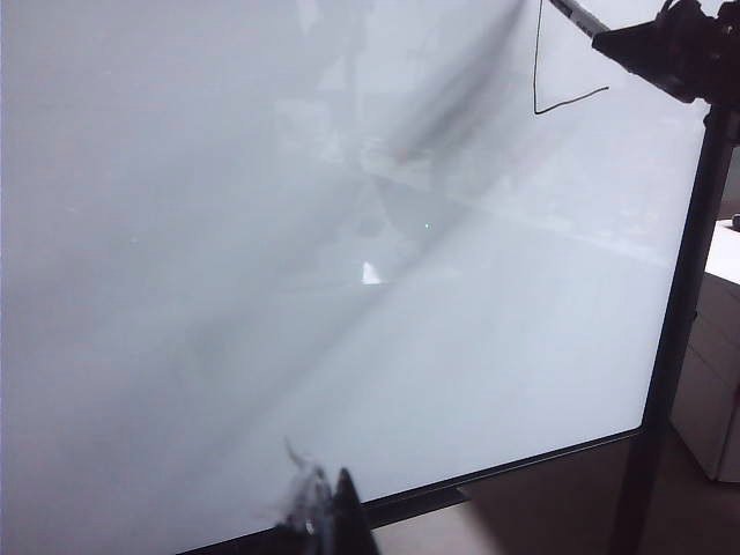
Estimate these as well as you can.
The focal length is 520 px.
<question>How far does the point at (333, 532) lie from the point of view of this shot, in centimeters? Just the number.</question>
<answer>9.0</answer>
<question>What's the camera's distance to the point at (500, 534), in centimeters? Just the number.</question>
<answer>146.7</answer>
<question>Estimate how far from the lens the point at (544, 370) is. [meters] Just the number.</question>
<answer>0.660</answer>
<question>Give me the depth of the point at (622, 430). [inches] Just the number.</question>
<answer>29.9</answer>
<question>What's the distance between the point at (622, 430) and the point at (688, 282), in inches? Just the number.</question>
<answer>9.1</answer>
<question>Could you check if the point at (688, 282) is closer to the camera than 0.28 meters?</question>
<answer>no</answer>
